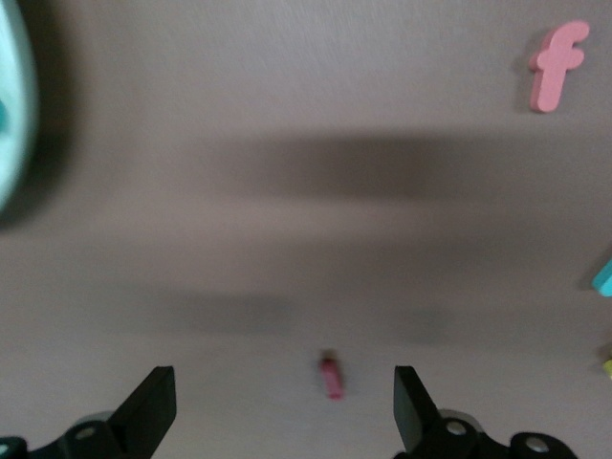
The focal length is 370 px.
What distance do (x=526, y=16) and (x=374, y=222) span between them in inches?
4.17

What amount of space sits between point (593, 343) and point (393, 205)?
0.137 meters

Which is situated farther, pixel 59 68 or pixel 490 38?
pixel 59 68

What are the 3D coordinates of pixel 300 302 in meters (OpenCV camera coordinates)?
(-0.005, 0.039, 0.211)

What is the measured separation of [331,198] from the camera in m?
0.185

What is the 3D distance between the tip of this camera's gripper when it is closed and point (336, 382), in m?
0.071

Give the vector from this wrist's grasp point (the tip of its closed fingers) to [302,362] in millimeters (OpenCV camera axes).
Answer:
(6, 17, 63)

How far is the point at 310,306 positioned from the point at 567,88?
160 millimetres

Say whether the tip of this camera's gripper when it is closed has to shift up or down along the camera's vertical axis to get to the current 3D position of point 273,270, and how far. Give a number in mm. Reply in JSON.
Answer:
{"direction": "up", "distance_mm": 42}

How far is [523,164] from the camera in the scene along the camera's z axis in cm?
16.9

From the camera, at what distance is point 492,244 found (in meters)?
0.185

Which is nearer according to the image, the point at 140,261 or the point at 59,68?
the point at 59,68

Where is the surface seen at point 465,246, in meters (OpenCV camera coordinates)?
(0.079, 0.006, 0.187)

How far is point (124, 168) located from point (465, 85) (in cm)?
16.9

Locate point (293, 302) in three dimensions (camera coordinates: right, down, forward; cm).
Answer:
(-0.9, 3.9, 21.1)

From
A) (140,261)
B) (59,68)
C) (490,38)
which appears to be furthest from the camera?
(140,261)

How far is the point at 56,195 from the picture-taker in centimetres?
20.0

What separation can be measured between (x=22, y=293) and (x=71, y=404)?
0.093 m

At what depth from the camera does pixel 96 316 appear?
230mm

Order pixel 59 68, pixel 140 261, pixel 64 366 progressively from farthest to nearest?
pixel 64 366, pixel 140 261, pixel 59 68

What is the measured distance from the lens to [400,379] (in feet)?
0.451

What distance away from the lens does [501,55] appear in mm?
154

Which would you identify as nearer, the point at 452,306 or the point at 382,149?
the point at 382,149

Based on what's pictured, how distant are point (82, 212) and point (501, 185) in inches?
8.58

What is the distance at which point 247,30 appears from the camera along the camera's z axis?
0.161 m

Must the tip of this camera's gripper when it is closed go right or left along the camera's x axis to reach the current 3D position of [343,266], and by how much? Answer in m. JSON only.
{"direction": "right", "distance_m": 0.029}

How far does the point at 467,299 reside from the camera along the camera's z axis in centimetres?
19.9
